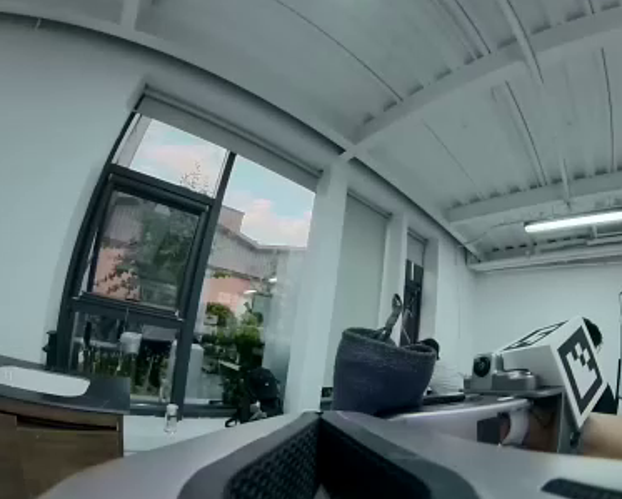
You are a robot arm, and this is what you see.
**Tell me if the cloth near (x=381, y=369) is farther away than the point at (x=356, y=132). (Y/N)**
N

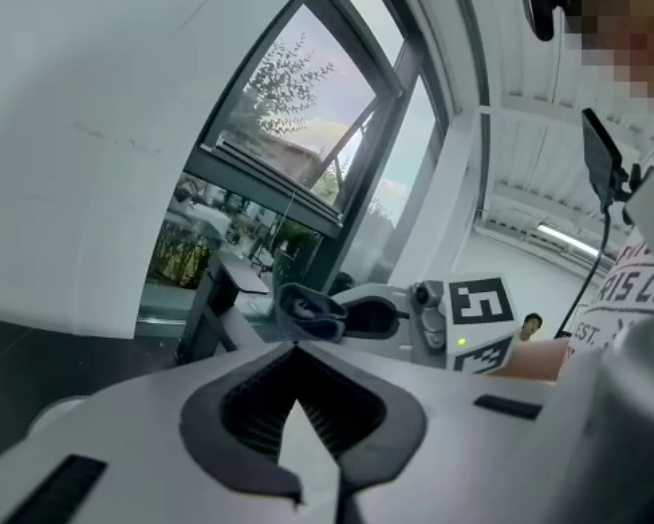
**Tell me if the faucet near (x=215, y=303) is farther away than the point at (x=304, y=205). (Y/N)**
N

